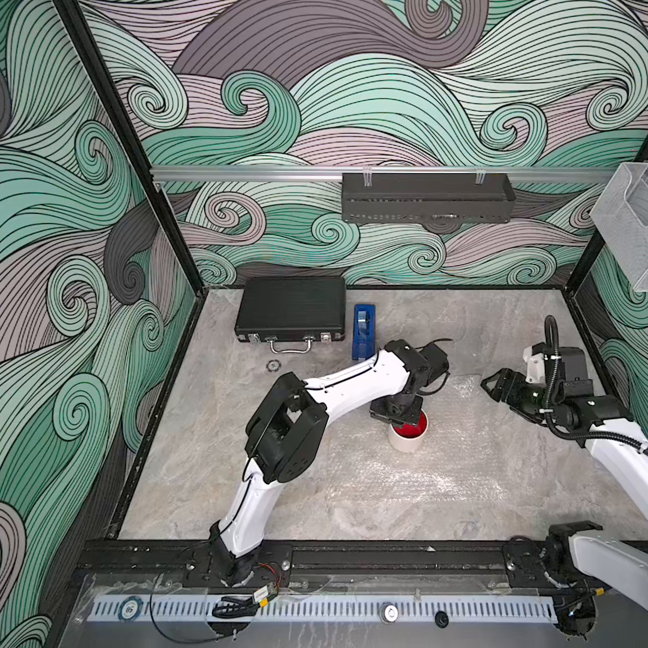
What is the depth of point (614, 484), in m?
0.850
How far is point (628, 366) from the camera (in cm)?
102.3
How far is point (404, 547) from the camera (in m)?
0.781
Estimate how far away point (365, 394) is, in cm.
59.4
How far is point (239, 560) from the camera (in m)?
0.635
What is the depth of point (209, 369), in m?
1.052
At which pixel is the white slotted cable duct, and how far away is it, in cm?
(275, 609), 70.8 cm
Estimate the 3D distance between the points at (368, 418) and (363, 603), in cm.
36.4
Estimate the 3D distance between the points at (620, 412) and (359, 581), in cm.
54.7
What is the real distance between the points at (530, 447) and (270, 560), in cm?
60.7
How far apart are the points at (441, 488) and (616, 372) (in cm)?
60.3
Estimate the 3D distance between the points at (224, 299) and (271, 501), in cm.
77.0
